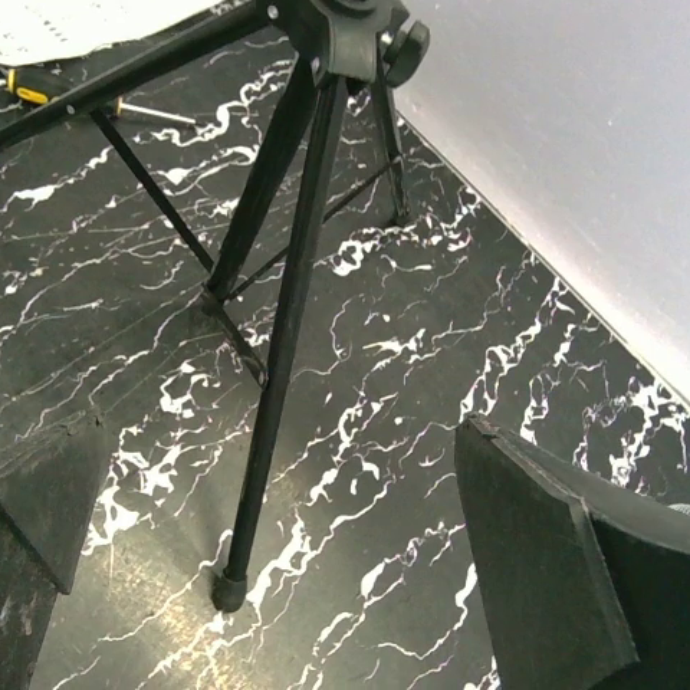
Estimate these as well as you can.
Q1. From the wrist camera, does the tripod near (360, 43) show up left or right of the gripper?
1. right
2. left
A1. 1. right

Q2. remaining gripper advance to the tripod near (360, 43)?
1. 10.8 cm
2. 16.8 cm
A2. 2. 16.8 cm

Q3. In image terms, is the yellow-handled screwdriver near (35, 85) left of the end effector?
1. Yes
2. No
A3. 1. Yes

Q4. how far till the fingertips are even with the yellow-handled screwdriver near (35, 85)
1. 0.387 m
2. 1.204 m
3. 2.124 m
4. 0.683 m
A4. 1. 0.387 m

